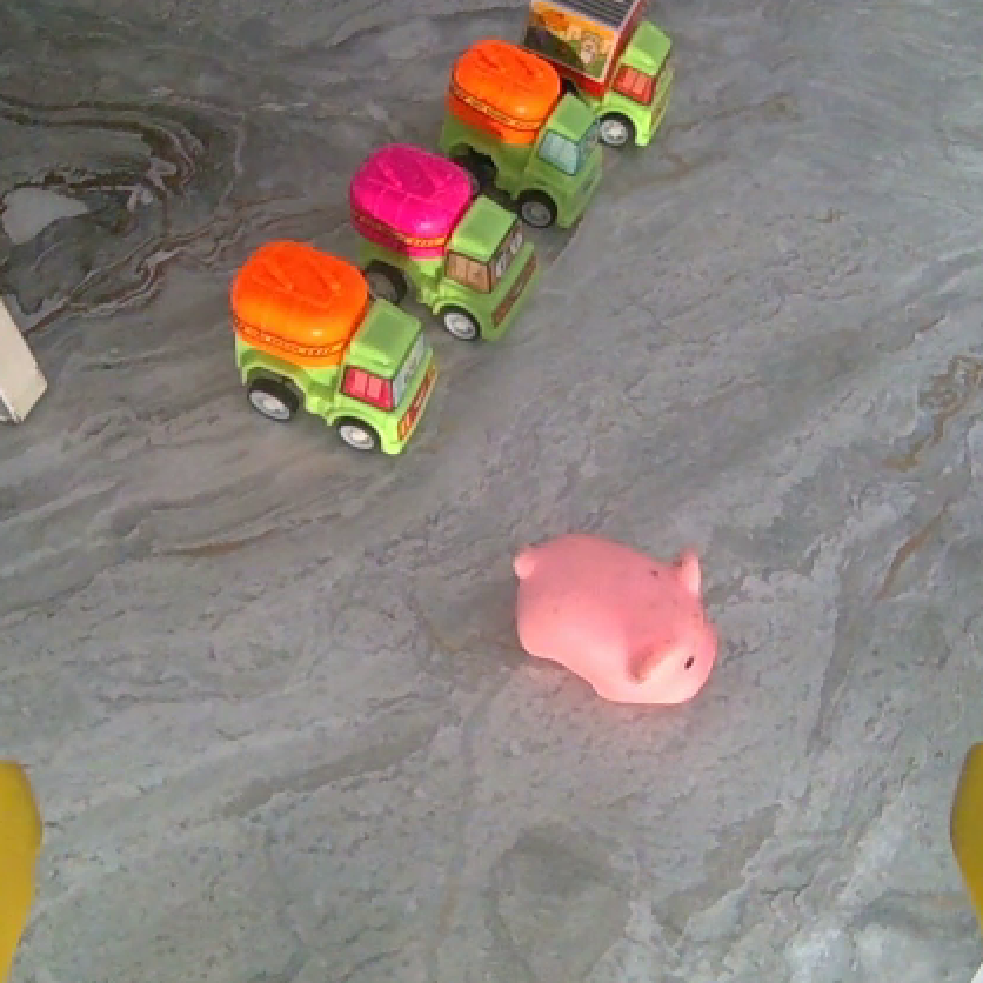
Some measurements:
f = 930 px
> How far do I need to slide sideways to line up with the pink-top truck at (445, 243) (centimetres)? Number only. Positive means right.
-1.1
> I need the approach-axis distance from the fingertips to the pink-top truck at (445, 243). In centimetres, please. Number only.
16.4
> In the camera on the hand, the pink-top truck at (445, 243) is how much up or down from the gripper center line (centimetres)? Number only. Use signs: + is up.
+2.0
